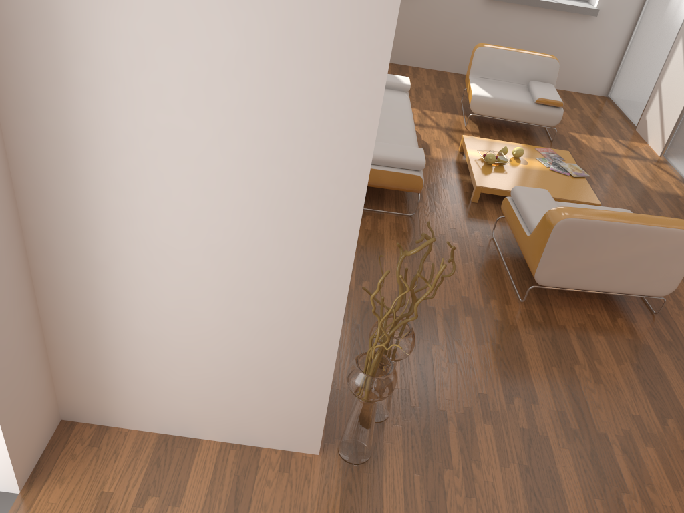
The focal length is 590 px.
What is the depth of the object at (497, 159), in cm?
501.4
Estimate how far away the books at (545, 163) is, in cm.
519.2
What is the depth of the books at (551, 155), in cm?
533.2
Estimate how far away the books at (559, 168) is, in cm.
511.2
